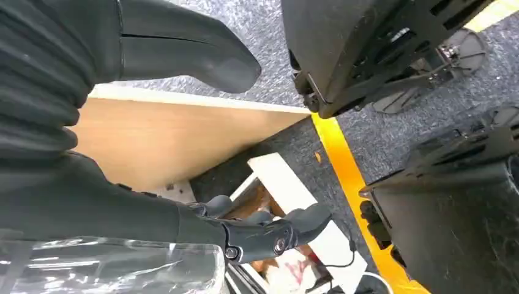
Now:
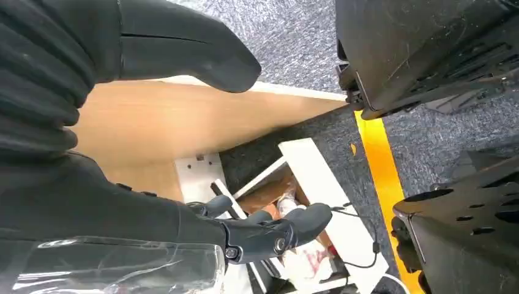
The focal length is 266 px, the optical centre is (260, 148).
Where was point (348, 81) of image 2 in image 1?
[302, 82]
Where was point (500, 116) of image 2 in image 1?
[434, 111]
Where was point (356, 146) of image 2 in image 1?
[320, 154]
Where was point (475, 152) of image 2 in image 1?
[422, 144]
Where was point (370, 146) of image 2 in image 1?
[333, 152]
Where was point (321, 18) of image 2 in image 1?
[272, 42]
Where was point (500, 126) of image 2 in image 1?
[437, 119]
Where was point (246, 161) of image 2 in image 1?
[217, 184]
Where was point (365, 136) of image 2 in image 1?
[327, 143]
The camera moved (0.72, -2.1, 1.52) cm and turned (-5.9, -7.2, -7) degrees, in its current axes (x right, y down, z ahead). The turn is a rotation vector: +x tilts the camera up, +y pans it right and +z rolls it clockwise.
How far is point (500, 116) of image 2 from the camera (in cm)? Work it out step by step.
Same point in image 1: (434, 111)
Lens distortion: small
Corrected for the turn = (434, 111) rotated by (5.9, 7.2, 7) degrees = (495, 104)
Parallax in y = 104 − 116 = -12 px
Pixels from centre = 104 − 148 = -44 px
Depth = (focal length × move down − pixels from centre × move ahead) ÷ parallax = (266 × (-2.1) − (-44) × 1.52) ÷ (-12) = (-558.6 − (-66.88)) ÷ (-12) = -491.72 ÷ (-12) = 41.0 cm
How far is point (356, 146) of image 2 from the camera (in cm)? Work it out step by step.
Same point in image 1: (320, 154)
Lens distortion: small
Corrected for the turn = (320, 154) rotated by (5.9, 7.2, 7) degrees = (357, 136)
Parallax in y = 136 − 146 = -10 px
Pixels from centre = 136 − 148 = -12 px
Depth = (focal length × move down − pixels from centre × move ahead) ÷ parallax = (266 × (-2.1) − (-12) × 1.52) ÷ (-10) = (-558.6 − (-18.24)) ÷ (-10) = -540.36 ÷ (-10) = 54.0 cm
